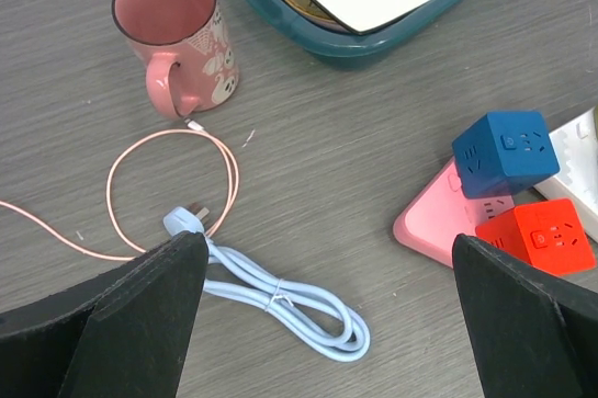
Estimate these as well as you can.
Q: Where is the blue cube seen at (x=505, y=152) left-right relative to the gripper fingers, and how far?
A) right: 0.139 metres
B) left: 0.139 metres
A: A) right: 0.139 metres
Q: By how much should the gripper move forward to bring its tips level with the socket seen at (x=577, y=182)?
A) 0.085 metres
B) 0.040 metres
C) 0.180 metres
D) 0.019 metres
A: C) 0.180 metres
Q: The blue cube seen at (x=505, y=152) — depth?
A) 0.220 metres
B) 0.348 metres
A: B) 0.348 metres
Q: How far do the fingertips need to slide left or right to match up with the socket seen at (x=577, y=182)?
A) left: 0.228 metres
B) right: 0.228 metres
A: B) right: 0.228 metres
